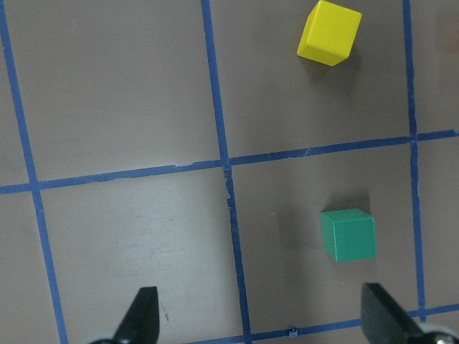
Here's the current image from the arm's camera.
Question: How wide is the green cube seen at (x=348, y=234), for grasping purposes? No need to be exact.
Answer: 6 cm.

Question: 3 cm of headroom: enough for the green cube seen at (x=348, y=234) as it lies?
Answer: No.

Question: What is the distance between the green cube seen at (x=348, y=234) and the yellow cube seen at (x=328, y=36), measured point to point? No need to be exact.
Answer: 22 cm.

